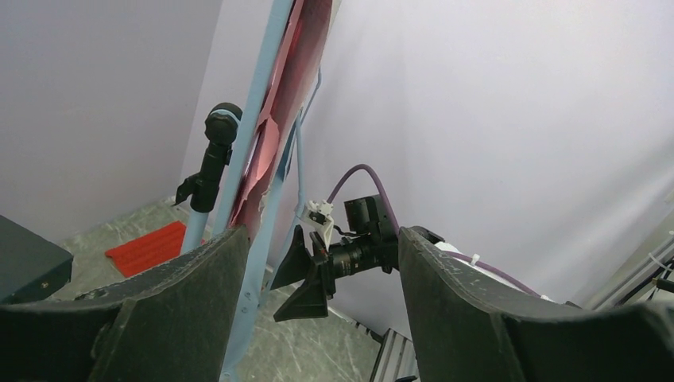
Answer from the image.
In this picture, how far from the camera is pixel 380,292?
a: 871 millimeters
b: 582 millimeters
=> a
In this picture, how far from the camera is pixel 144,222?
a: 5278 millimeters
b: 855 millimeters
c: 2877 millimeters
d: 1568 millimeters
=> b
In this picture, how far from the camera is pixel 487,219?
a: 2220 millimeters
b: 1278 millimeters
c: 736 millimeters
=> c
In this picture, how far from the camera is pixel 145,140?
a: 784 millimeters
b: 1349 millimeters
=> a
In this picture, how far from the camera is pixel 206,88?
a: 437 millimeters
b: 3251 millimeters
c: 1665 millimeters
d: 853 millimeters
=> d
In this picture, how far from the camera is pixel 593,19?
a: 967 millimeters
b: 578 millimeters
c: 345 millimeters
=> b
